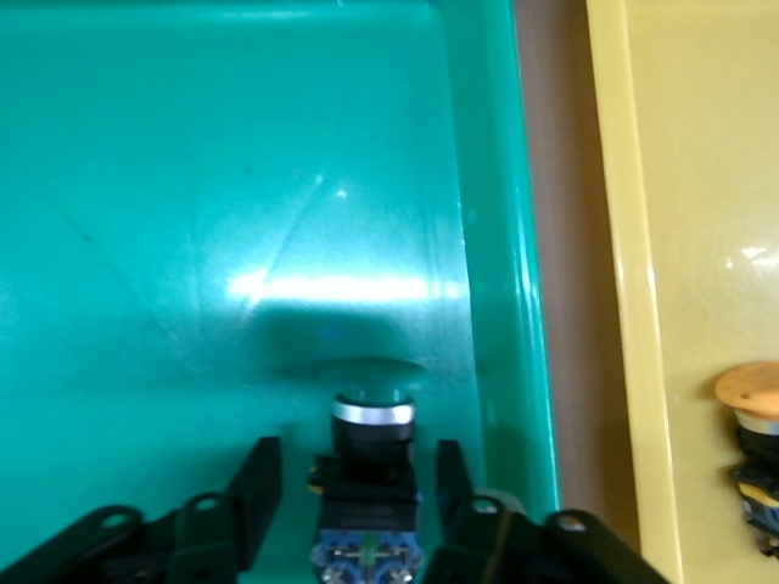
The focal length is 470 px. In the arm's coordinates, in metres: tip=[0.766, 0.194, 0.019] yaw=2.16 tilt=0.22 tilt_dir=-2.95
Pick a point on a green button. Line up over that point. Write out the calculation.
Green button: pixel (371, 420)
Where the gripper would land: (361, 465)
Error right in the picture ~ 0.003 m
Error up in the picture ~ 0.016 m
Picture right, in the arm's axes = (cos(yaw), sin(yaw)) = (cos(2.16), sin(2.16)) = (-0.556, 0.831)
Picture up, in the arm's axes = (-sin(yaw), cos(yaw)) = (-0.831, -0.556)
Move = error right * picture right + error up * picture up = 0.003 * (-0.556, 0.831) + 0.016 * (-0.831, -0.556) = (-0.015, -0.006) m
Goal = tip + move = (0.766, 0.194) + (-0.015, -0.006) = (0.751, 0.188) m
Length of the move = sqrt((-0.015)**2 + (-0.006)**2) = 0.016 m
Already lined up (within 0.02 m)? 0.016 < 0.02, so yes
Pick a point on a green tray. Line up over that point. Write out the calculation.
Green tray: pixel (183, 183)
Where the gripper would land: (361, 465)
Error right in the picture ~ -0.068 m
Error up in the picture ~ 0.105 m
Picture right, in the arm's axes = (cos(yaw), sin(yaw)) = (cos(2.16), sin(2.16)) = (-0.556, 0.831)
Picture up, in the arm's axes = (-sin(yaw), cos(yaw)) = (-0.831, -0.556)
Move = error right * picture right + error up * picture up = -0.068 * (-0.556, 0.831) + 0.105 * (-0.831, -0.556) = (-0.049, -0.115) m
Goal = tip + move = (0.766, 0.194) + (-0.049, -0.115) = (0.717, 0.079) m
Length of the move = sqrt((-0.049)**2 + (-0.115)**2) = 0.125 m
Already lined up (within 0.02 m)? 0.125 >= 0.02, so no
